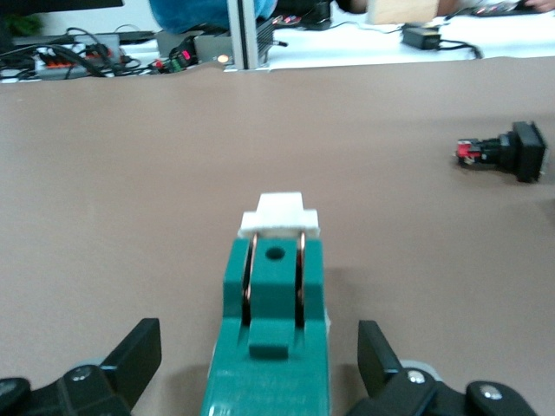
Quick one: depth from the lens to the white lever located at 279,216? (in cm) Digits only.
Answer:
17.0
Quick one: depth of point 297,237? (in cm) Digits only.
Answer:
15.9
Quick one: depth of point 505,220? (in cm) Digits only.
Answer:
23.5
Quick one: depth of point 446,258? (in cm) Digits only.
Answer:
20.8
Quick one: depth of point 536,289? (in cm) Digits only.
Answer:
18.5
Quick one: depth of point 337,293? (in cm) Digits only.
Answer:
19.0
